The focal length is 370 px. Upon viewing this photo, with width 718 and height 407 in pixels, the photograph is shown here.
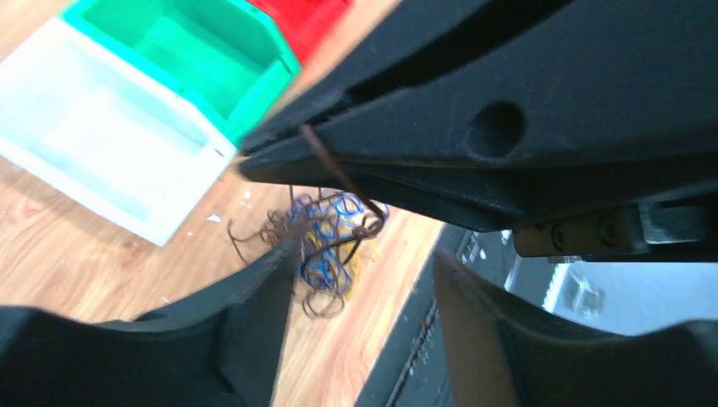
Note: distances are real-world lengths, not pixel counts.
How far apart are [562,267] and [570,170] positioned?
454 mm

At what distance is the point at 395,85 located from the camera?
0.070 m

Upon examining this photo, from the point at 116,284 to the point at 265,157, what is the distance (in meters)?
0.349

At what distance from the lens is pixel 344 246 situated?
407 mm

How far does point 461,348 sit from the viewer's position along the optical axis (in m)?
0.100

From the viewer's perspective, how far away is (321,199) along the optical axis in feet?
1.356

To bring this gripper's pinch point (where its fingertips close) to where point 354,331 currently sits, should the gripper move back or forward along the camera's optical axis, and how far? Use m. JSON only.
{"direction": "forward", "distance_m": 0.242}

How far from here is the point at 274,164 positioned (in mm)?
92

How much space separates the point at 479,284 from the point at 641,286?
51.2cm

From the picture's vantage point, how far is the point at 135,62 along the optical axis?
0.326m

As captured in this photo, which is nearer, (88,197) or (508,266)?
(88,197)

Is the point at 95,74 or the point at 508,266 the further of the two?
the point at 508,266

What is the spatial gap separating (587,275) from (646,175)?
0.490 m

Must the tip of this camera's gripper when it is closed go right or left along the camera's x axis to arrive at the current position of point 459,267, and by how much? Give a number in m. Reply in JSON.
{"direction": "right", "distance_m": 0.031}

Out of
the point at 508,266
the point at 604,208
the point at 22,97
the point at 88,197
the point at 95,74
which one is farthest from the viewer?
the point at 508,266

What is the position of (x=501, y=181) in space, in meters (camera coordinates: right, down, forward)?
(0.033, -0.006, 0.088)

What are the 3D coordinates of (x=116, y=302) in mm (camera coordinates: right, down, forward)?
(-240, 92, 349)

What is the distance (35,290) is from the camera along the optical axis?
337mm

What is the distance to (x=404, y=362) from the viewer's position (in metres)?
0.400

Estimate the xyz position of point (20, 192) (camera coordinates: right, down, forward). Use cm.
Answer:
(-33.6, -1.5, 35.2)

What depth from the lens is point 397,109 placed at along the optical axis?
0.066 metres

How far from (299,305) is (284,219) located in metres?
0.094

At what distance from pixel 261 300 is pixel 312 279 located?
0.299 meters

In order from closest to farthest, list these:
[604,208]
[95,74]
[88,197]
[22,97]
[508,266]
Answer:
[604,208] < [88,197] < [22,97] < [95,74] < [508,266]

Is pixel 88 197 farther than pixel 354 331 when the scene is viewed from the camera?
No

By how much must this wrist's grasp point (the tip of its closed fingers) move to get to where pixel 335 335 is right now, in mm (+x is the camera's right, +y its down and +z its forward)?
(-31, 117, 237)

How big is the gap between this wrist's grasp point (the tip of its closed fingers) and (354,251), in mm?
254
